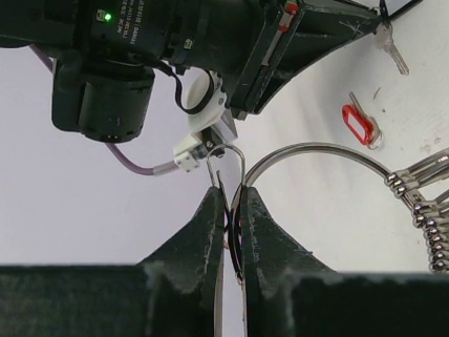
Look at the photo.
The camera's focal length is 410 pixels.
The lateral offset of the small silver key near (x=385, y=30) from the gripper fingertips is 112 millimeters to the right.
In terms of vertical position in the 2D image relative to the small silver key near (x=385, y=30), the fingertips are further down.
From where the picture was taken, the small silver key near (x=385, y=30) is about 317 millimeters away.
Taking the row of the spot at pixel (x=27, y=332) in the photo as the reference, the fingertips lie above it.
